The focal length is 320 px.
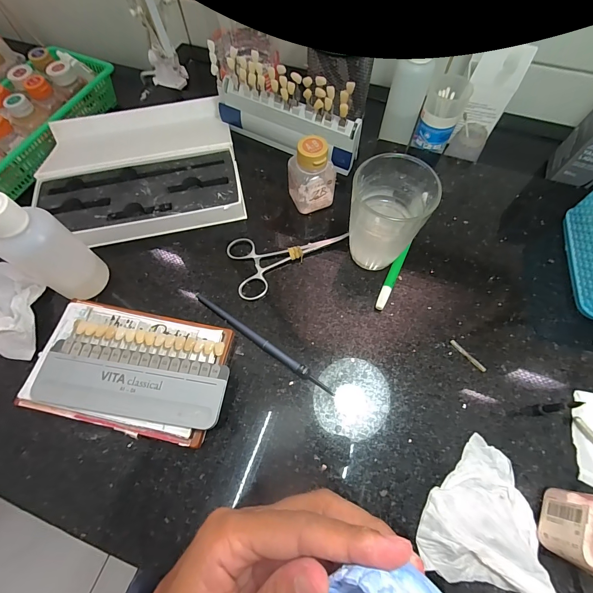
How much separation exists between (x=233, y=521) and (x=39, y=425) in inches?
8.42

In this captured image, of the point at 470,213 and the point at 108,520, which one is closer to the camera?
the point at 108,520

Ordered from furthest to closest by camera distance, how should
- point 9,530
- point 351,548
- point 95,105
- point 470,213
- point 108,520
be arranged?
point 9,530 > point 95,105 > point 470,213 > point 108,520 > point 351,548

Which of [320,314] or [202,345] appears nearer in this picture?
[202,345]

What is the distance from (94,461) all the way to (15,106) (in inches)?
18.56

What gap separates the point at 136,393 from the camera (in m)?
0.247

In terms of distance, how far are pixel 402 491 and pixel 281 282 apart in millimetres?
201

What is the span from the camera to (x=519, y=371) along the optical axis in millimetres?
274

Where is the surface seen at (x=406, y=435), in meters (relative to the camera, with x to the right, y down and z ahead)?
(0.089, 0.112, 0.256)

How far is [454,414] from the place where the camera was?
0.860 feet

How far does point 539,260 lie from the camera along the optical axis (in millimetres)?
321

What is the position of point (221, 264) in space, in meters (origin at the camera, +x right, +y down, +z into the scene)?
(-0.076, -0.032, 0.324)

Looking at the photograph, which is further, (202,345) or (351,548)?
(202,345)

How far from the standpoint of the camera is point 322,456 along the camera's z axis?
0.251m

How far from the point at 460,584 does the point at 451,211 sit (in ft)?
1.057

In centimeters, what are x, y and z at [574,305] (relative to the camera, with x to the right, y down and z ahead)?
(26.2, 0.9, 29.9)

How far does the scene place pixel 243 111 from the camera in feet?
1.214

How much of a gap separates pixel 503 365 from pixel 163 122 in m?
0.454

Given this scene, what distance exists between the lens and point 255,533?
5.61 inches

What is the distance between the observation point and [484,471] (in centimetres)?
24.0

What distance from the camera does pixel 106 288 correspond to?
1.029 feet

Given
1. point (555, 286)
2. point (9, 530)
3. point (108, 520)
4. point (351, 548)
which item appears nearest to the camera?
point (351, 548)

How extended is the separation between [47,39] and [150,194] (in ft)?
1.718
